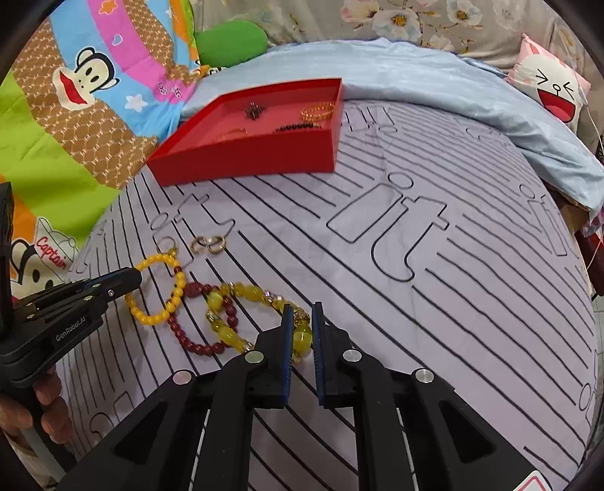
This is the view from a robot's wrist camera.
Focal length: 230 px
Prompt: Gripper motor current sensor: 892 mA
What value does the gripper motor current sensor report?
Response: 892 mA

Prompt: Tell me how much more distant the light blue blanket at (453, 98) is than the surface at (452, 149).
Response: 5.4 cm

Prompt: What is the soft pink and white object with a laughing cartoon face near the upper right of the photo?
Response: A small cushion

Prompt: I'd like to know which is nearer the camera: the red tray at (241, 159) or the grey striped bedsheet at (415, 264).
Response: the grey striped bedsheet

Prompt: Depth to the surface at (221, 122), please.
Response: 37.9 cm

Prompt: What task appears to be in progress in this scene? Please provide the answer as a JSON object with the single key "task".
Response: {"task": "sorting jewellery into a box"}

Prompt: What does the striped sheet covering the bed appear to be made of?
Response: It appears to be made of woven fabric.

